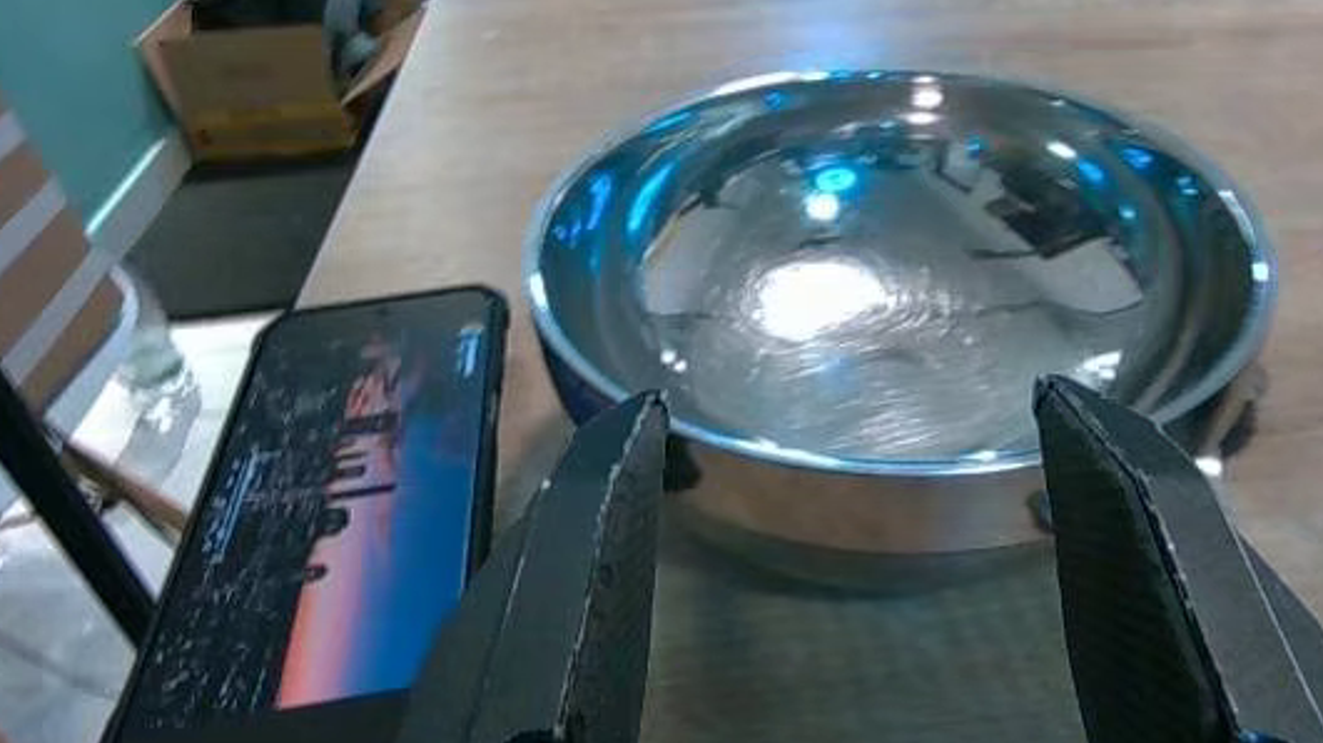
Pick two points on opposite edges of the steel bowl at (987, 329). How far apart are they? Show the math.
Actual size: about 16.1 cm
Endpoints: (536, 329), (1266, 329)
Size in the image = 1266 - 536 = 730 px
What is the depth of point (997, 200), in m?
0.304
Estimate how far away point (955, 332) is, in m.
0.282
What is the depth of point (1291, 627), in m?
0.071
